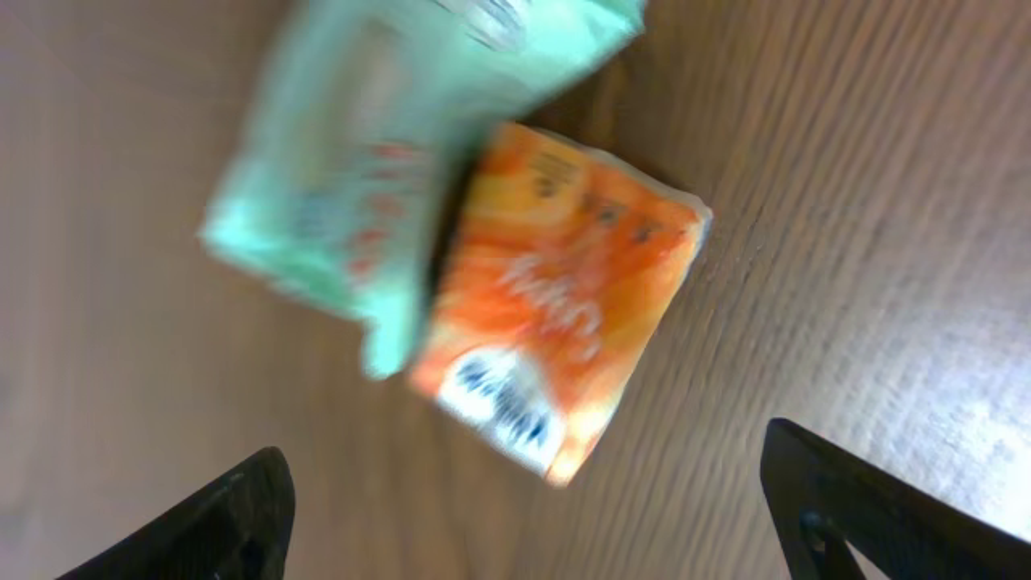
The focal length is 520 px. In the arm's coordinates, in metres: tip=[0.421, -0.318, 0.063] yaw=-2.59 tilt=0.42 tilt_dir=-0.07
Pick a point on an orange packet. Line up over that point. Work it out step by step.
Orange packet: pixel (554, 314)
Going straight down, the gripper lands at: (561, 405)
Offset right in the image ≈ -0.002 m
Offset up in the image ≈ 0.023 m
Image right, in the arm's axes = (cos(yaw), sin(yaw)) = (cos(-2.59), sin(-2.59)) = (-0.852, -0.524)
Image up, in the arm's axes = (-sin(yaw), cos(yaw)) = (0.524, -0.852)
Move = offset right × image right + offset up × image up = -0.002 × (-0.852, -0.524) + 0.023 × (0.524, -0.852) = (0.014, -0.019) m
Goal = tip + move = (0.421, -0.318) + (0.014, -0.019) = (0.435, -0.337) m
Length of the move = √(0.014² + (-0.019)²) = 0.024 m
Lined up to begin with (within 0.02 m)? 0.024 ≥ 0.02, so no
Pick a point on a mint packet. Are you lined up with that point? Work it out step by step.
Mint packet: pixel (387, 178)
Going straight down, the gripper lands at: (561, 405)
Offset right in the image ≈ -0.044 m
Offset up in the image ≈ 0.055 m
Image right, in the arm's axes = (cos(yaw), sin(yaw)) = (cos(-2.59), sin(-2.59)) = (-0.852, -0.524)
Image up, in the arm's axes = (-sin(yaw), cos(yaw)) = (0.524, -0.852)
Move = offset right × image right + offset up × image up = -0.044 × (-0.852, -0.524) + 0.055 × (0.524, -0.852) = (0.066, -0.024) m
Goal = tip + move = (0.421, -0.318) + (0.066, -0.024) = (0.487, -0.342) m
Length of the move = √(0.066² + (-0.024)²) = 0.070 m
Lined up (within 0.02 m)? 0.070 ≥ 0.02, so no
